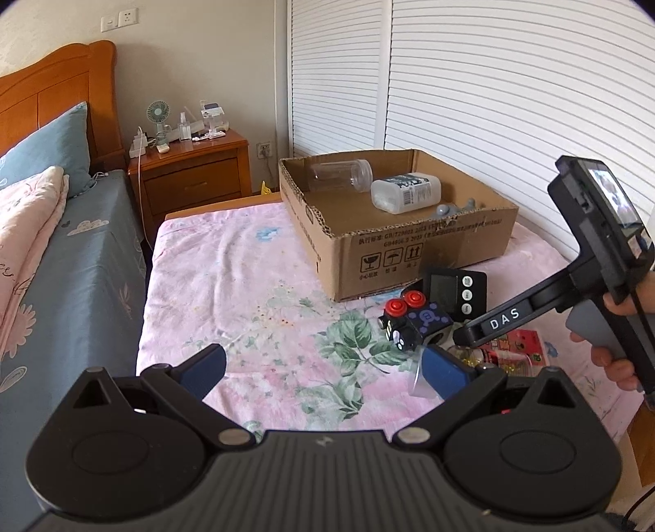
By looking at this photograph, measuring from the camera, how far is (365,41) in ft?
2.473

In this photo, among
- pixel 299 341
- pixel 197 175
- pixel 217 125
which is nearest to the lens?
pixel 299 341

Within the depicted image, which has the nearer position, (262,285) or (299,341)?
(299,341)

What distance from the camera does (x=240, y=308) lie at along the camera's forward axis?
293mm

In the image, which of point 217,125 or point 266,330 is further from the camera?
point 217,125

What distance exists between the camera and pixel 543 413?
5.7 centimetres

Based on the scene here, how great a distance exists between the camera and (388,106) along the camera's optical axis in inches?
30.65

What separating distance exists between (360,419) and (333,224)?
24.9 centimetres

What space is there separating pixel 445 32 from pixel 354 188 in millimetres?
495

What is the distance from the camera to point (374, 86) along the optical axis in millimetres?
807

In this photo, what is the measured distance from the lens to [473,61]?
1.596 ft

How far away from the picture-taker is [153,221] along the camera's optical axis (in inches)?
40.64

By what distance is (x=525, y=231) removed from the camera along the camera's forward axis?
0.412 m

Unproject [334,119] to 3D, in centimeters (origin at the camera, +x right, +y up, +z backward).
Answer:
(3.8, 60.1, -108.2)

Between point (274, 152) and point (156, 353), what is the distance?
1487 millimetres

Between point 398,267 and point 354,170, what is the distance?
0.702 feet

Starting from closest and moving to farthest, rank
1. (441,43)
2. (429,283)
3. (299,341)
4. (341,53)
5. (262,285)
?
(299,341) → (429,283) → (262,285) → (441,43) → (341,53)

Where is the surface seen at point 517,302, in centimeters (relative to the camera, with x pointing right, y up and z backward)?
(12.1, -1.8, -16.5)

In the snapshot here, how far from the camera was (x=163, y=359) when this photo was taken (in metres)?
0.239

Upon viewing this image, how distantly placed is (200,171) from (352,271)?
97.2 centimetres

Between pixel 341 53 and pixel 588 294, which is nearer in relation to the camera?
pixel 588 294

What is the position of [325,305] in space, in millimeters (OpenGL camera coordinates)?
(0, -29, -295)

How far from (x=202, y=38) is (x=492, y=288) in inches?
58.54
